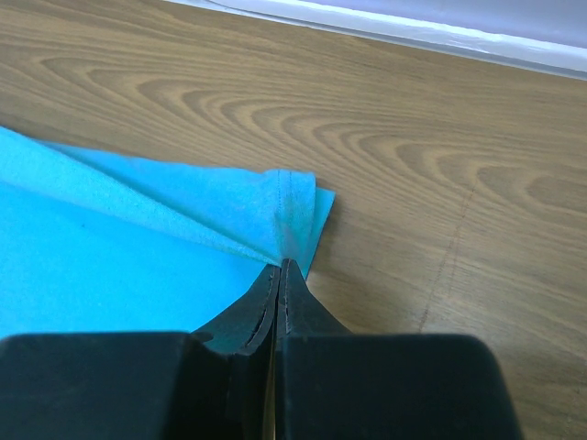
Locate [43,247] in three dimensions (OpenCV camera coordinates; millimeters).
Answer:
(-163, 16, 232)

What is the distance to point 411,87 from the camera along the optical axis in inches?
7.82

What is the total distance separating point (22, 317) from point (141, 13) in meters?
0.220

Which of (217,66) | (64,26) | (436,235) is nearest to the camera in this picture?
(436,235)

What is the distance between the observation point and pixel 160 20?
0.251 meters

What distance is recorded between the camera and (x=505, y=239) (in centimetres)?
17.2

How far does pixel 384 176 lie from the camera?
0.192m

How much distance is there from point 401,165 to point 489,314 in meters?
0.084

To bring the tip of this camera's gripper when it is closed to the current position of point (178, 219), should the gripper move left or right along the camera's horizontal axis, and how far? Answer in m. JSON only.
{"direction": "left", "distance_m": 0.061}

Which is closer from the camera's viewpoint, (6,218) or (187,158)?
(187,158)

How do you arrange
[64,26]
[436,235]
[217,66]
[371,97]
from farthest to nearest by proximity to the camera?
[64,26]
[217,66]
[371,97]
[436,235]

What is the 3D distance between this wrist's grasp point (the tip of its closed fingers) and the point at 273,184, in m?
0.063

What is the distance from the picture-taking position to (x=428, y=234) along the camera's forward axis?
181 mm

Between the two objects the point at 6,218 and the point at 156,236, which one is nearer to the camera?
the point at 156,236

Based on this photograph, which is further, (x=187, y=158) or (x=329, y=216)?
(x=187, y=158)

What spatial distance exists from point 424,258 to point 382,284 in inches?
0.94

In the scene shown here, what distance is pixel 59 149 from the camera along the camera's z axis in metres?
0.244

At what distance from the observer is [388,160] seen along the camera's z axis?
19.3 cm

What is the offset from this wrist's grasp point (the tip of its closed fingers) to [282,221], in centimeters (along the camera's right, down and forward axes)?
(-0.2, -2.0, 4.2)

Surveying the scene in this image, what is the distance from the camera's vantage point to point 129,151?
0.234 m

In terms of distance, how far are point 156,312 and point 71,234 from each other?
82 mm

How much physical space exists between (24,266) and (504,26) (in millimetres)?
320

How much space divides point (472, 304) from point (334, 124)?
0.118 meters

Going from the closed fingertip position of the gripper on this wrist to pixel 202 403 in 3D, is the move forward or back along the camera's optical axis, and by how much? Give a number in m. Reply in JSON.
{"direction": "back", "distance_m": 0.109}

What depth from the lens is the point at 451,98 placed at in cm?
19.2

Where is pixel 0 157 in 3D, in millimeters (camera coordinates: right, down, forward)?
(-200, -44, 243)

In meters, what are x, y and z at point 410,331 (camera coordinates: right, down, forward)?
(0.055, 0.052, 0.173)
